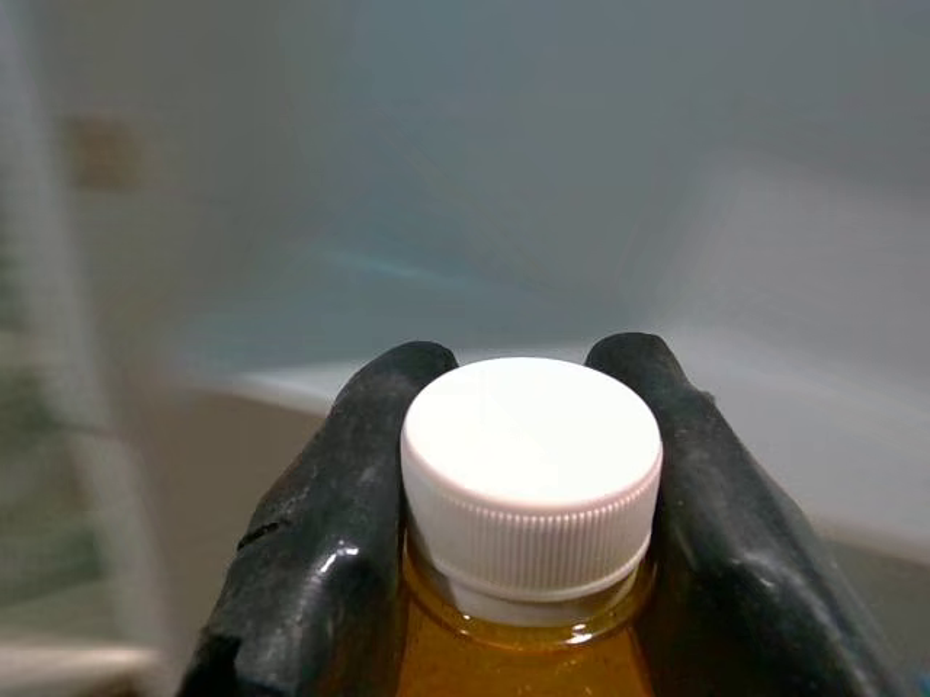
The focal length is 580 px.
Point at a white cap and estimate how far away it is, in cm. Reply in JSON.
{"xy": [531, 472], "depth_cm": 5.8}
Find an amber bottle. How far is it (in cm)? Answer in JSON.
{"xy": [522, 654], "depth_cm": 6.0}
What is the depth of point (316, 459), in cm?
6.4
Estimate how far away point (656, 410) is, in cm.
7.0
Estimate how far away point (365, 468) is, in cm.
6.3
